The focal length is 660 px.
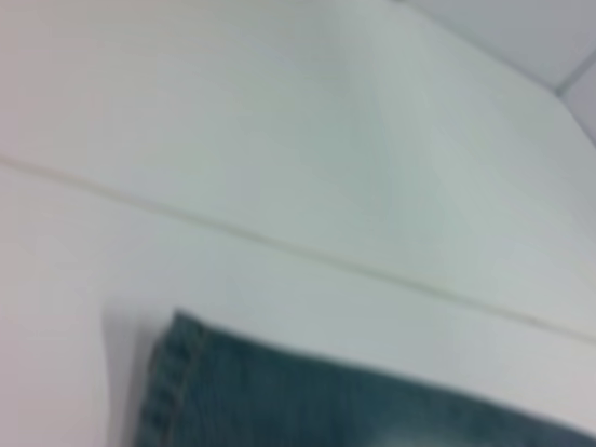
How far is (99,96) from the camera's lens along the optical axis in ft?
1.388

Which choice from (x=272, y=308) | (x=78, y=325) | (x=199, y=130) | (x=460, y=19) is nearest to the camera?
(x=78, y=325)

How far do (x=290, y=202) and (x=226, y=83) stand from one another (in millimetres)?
125

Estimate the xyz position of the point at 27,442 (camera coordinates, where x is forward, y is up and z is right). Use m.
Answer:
(0.254, -0.084, -0.104)

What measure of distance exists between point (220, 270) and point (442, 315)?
18.8 cm

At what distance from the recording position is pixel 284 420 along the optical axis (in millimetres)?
328

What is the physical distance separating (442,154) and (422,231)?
169 mm

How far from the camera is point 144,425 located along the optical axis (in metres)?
0.285

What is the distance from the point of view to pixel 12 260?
0.303 metres

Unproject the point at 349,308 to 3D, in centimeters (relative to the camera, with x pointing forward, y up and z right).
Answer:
(42.8, -5.5, 3.3)

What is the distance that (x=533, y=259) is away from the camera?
655mm

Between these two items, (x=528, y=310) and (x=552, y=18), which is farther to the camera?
(x=552, y=18)

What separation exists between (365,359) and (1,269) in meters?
0.212

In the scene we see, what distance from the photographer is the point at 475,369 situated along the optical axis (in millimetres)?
466

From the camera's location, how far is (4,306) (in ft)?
0.938

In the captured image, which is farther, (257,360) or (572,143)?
(572,143)

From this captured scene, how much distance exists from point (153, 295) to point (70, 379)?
0.226 ft

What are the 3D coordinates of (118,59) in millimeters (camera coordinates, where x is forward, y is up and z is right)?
(463, 115, -126)

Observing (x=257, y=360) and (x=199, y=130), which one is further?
(x=199, y=130)

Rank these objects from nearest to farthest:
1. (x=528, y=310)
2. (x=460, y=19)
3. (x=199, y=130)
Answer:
1. (x=199, y=130)
2. (x=528, y=310)
3. (x=460, y=19)

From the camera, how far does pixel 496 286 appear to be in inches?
22.41

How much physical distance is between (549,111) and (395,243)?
0.677 metres

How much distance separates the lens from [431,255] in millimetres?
539
